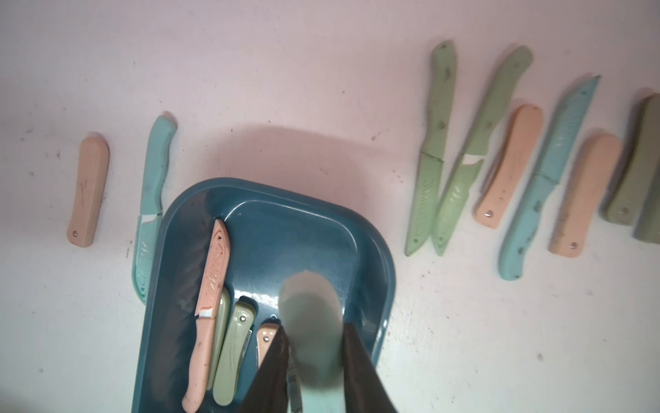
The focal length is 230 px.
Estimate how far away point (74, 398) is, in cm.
25.2
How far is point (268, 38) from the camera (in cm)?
20.9
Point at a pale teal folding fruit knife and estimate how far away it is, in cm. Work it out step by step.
Position in the image: (571, 109)
Edges: (534, 170), (559, 180)
Apparent span = √((559 - 534)² + (180 - 170)²) = 27 px
True span ≈ 2.2 cm
Depth = focal length · true span / apparent span = 230 · 2.2 / 27 = 18.7 cm
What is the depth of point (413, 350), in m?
0.226
